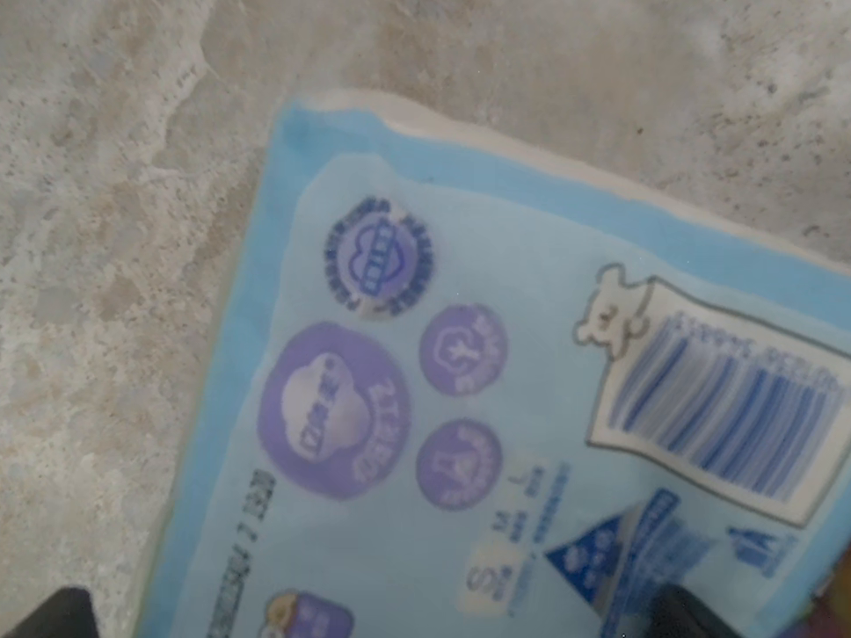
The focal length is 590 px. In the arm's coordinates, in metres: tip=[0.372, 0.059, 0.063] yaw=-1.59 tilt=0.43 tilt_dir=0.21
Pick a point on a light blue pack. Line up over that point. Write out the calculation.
Light blue pack: at (547, 401)
Going straight down, the gripper lands at: (374, 610)
Offset right in the image: about 0.024 m
Offset up in the image: about 0.036 m
Image right, in the arm's axes = (cos(yaw), sin(yaw)) = (cos(-1.59), sin(-1.59)) = (-0.019, -1.000)
Image up, in the arm's axes = (-sin(yaw), cos(yaw)) = (1.000, -0.019)
Move = offset right * image right + offset up * image up = 0.024 * (-0.019, -1.000) + 0.036 * (1.000, -0.019) = (0.036, -0.025) m
Target = tip + move = (0.372, 0.059) + (0.036, -0.025) = (0.408, 0.034) m
Length of the move = sqrt(0.036^2 + (-0.025)^2) = 0.044 m
Lined up already (within 0.02 m)? 0.044 >= 0.02, so no
